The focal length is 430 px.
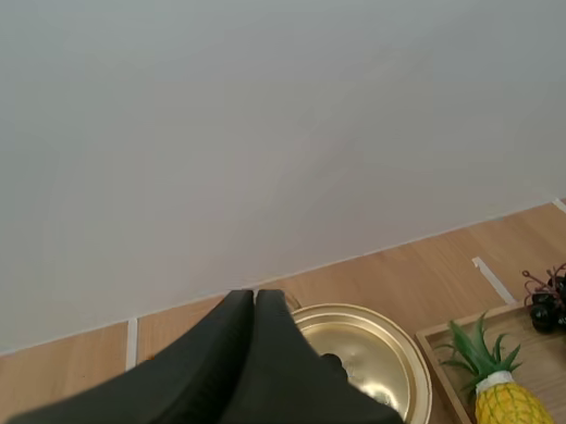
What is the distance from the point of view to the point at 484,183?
1.788 ft

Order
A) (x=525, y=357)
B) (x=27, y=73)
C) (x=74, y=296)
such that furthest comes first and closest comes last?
(x=74, y=296) > (x=525, y=357) > (x=27, y=73)

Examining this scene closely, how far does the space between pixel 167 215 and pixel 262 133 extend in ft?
0.468

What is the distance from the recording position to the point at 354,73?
41.3 cm

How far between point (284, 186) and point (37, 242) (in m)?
0.272

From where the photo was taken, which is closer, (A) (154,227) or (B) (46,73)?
(B) (46,73)

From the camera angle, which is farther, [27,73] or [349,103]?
[349,103]

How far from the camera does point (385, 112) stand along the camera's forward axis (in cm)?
44.9

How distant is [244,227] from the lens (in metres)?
0.509

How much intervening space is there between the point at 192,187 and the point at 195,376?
1.314ft

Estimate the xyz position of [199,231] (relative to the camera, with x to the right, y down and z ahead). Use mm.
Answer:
(-96, 22, 497)

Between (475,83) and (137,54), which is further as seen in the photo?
(475,83)

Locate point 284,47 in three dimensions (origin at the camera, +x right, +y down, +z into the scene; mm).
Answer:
(2, -151, 383)

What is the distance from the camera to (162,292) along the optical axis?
1.794 feet

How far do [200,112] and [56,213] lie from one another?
0.187 meters

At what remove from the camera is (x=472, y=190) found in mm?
550

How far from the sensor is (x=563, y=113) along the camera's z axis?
500 millimetres

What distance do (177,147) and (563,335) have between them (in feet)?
1.451

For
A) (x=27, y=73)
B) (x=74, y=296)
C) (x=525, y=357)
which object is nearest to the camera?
(x=27, y=73)

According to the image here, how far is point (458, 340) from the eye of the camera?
394 millimetres

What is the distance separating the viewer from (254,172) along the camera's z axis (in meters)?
0.462

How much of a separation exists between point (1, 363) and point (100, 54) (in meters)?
0.423

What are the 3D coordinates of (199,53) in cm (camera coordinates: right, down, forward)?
(-7.3, -14.0, 37.2)
